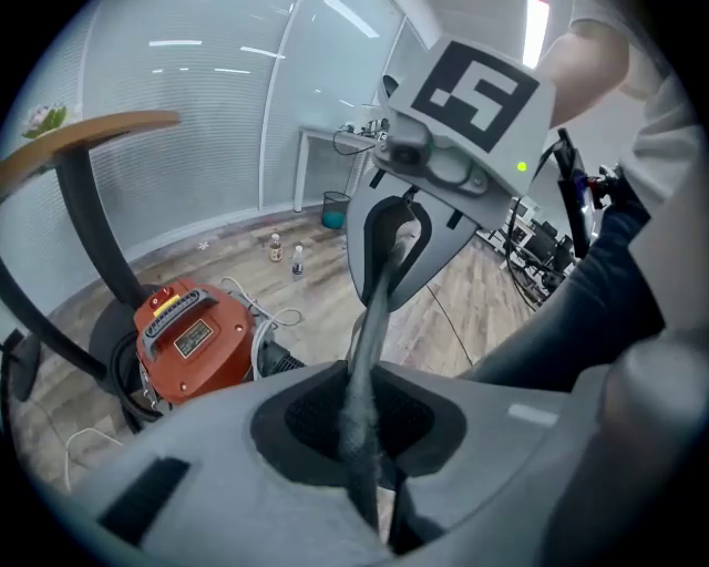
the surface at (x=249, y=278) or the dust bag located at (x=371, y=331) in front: dust bag located at (x=371, y=331)
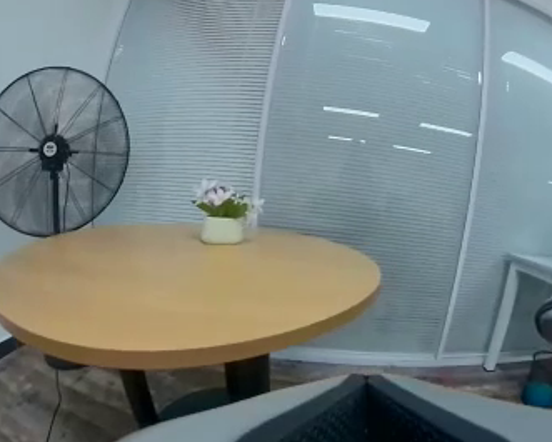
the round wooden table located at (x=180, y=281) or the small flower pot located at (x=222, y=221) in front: round wooden table
